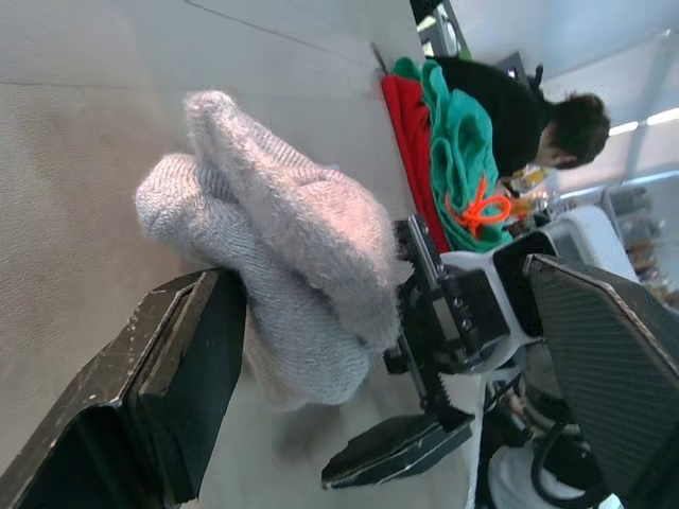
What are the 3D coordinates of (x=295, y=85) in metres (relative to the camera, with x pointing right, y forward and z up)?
(-0.025, 0.239, 0.096)

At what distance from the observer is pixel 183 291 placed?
0.075 metres

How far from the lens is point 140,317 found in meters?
0.069

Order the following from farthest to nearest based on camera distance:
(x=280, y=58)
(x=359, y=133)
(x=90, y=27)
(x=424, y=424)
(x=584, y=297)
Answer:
(x=359, y=133), (x=280, y=58), (x=424, y=424), (x=90, y=27), (x=584, y=297)

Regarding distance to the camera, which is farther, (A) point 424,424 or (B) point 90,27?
(A) point 424,424

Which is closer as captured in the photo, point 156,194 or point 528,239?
point 156,194

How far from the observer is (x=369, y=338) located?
3.88 inches

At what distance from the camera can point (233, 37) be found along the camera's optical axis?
0.634ft

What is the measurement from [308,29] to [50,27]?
0.626 feet

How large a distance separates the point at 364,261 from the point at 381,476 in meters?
0.110

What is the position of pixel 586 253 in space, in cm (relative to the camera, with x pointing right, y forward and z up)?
(10.8, 18.1, 0.0)

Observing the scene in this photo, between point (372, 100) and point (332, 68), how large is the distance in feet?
0.258

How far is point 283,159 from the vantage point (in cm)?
9.0

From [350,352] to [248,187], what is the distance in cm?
4.5

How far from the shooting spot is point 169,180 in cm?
9.8

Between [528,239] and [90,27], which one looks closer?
[90,27]

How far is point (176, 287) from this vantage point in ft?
0.250

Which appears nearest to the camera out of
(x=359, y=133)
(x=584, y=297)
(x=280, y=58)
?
(x=584, y=297)

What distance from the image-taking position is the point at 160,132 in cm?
13.8

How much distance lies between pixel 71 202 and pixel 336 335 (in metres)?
0.074

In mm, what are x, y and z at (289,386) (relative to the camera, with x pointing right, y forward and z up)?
(-12, 103, -33)

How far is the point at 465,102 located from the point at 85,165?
44.9 cm

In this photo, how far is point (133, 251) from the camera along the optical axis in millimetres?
111
